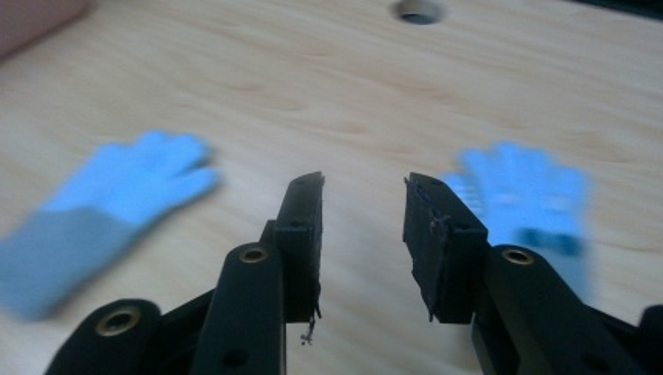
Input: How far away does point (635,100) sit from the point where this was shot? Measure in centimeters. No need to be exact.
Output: Looks like 25 cm.
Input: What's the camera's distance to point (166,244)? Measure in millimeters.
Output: I'd say 195 mm.
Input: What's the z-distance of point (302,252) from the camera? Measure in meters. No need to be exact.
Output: The camera is 0.07 m from point (302,252).
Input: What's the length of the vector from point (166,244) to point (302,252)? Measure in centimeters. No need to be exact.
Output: Best guess: 15 cm.
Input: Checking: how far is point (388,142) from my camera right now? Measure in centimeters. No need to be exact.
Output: Depth: 23 cm.
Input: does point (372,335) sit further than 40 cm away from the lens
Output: no
